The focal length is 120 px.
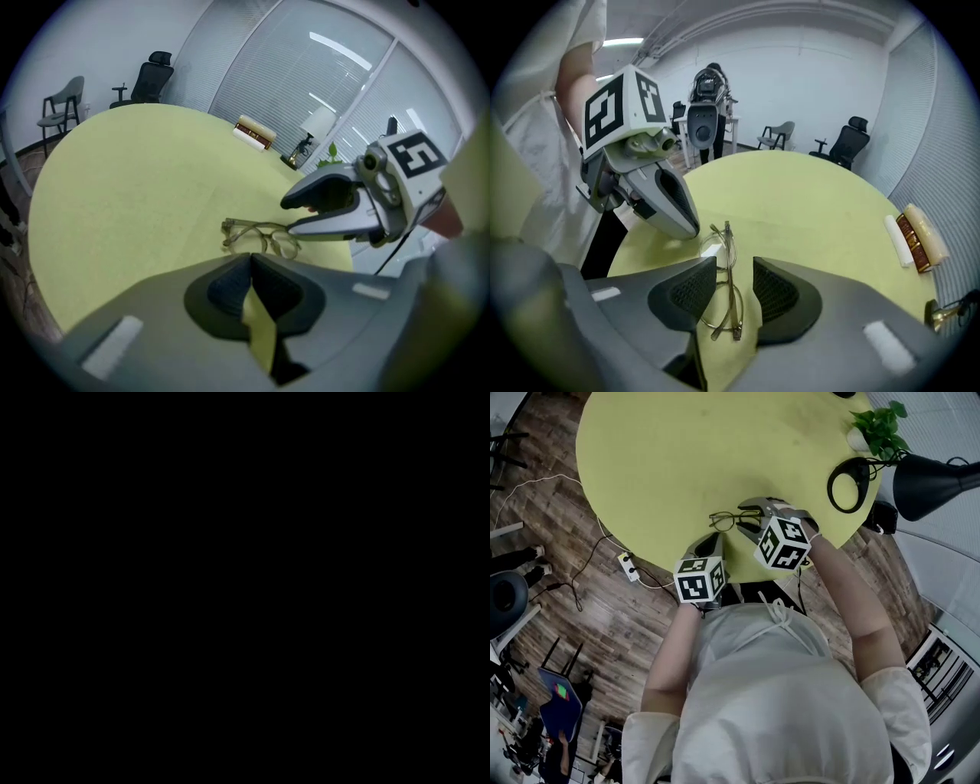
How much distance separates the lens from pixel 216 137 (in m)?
0.37

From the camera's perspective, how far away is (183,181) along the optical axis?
16.5cm

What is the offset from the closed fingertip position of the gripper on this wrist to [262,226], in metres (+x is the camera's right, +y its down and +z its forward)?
(0.016, -0.001, 0.072)

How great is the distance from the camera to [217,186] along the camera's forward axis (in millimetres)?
198

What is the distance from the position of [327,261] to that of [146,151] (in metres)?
0.44

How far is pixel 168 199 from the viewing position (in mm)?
133

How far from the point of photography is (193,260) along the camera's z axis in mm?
103

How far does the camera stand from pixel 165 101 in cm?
123.8

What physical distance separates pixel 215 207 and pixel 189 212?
0.127 feet

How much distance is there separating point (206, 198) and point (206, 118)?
20.93 inches

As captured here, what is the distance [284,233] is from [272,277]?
0.447 ft

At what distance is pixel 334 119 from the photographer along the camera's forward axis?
45.8cm

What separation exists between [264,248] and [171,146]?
26.6 centimetres

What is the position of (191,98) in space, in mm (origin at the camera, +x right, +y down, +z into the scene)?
(-657, -1142, 1046)

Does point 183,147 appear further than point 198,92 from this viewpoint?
No

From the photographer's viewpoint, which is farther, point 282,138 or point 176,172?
point 282,138

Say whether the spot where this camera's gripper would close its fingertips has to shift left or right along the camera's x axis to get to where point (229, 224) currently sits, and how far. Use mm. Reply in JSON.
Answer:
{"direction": "left", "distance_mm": 32}

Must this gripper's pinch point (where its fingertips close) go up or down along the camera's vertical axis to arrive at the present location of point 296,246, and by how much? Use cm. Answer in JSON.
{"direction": "down", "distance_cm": 4.2}

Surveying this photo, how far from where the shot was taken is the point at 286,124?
794mm

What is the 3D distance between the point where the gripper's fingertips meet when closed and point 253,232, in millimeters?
57

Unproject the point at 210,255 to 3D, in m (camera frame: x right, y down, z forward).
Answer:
(-0.041, 0.067, 0.115)

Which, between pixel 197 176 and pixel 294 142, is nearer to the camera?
pixel 197 176

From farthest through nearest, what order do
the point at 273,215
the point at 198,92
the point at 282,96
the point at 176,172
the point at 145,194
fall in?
1. the point at 198,92
2. the point at 282,96
3. the point at 273,215
4. the point at 176,172
5. the point at 145,194

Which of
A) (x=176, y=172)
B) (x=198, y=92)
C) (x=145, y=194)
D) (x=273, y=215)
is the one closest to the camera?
(x=145, y=194)

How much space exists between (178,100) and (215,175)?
1.74m

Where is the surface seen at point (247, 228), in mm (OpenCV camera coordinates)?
(0, 50, 166)

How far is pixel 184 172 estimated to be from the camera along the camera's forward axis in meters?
0.18
